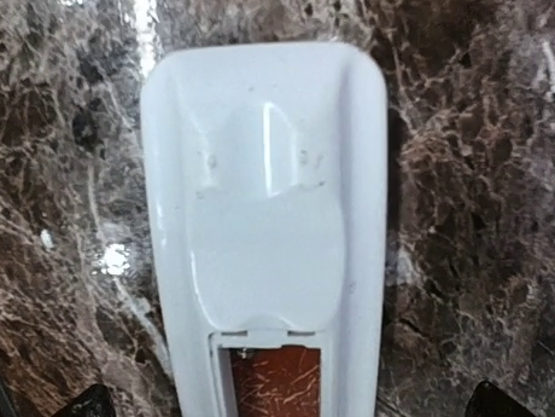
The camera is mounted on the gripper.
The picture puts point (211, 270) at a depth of 8 centimetres.
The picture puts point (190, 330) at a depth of 8 centimetres.
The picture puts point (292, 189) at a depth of 7 centimetres.
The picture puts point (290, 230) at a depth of 7 centimetres.
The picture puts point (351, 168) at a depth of 7 centimetres.
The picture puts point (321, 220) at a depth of 7 centimetres.
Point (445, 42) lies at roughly 8 centimetres from the camera.
